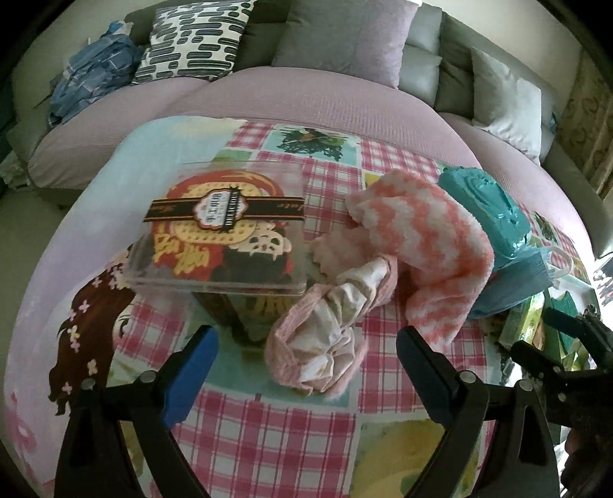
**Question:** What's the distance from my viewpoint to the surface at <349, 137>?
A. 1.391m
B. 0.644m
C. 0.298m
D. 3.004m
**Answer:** C

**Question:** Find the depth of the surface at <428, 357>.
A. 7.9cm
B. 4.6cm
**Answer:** A

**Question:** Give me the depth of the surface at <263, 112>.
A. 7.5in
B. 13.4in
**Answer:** B

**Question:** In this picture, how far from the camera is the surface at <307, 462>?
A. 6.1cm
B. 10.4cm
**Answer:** B

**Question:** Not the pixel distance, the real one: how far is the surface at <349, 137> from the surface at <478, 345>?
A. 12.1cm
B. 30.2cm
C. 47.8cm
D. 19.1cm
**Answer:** B

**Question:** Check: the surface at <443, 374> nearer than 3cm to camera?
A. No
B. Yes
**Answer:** A

